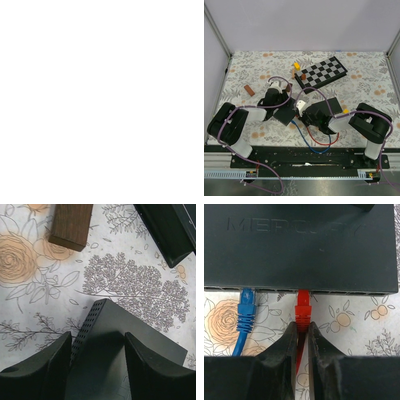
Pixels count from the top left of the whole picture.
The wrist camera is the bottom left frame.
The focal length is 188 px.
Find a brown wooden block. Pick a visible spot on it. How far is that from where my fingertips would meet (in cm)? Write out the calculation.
Where the fingertips would meet: at (99, 333), depth ≈ 14.9 cm
Brown wooden block: at (71, 225), depth ≈ 15.0 cm
Forward = object depth − fingertip depth = 15.0 − 14.9 = 0.1 cm
Right of the fingertips ≈ -2.3 cm
Down from the fingertips ≈ -8.7 cm
Total distance = √(forward² + right² + down²) = √(0.1² + (-2.3)² + (-8.7)²) = 9.0 cm
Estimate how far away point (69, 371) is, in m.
0.132
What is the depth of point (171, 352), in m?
0.175
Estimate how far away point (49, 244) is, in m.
0.157
